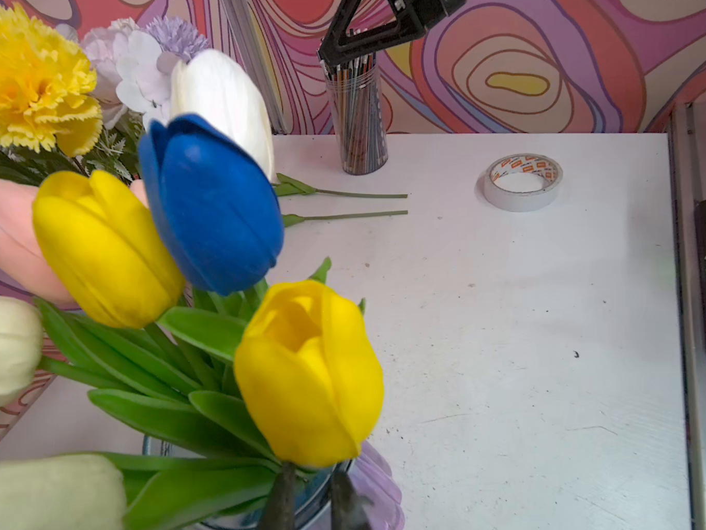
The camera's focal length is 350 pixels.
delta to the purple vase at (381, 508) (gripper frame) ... Right: 47 millimeters, down: 132 millimeters and forward: 83 millimeters.
